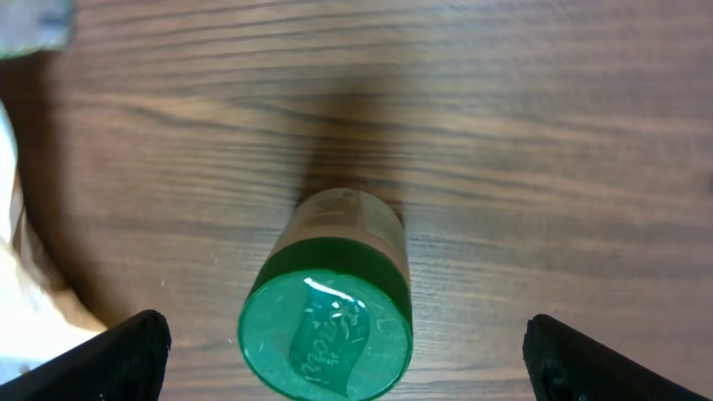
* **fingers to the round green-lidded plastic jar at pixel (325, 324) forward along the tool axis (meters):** 0.02
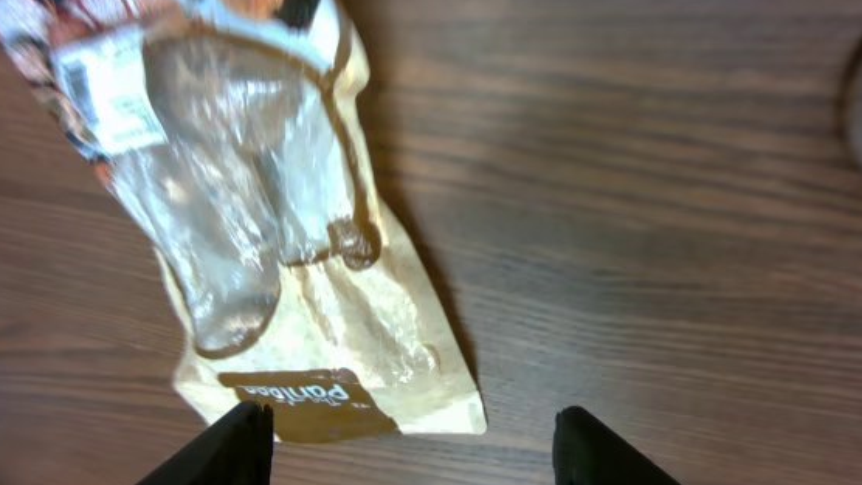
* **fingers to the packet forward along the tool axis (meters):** 0.10
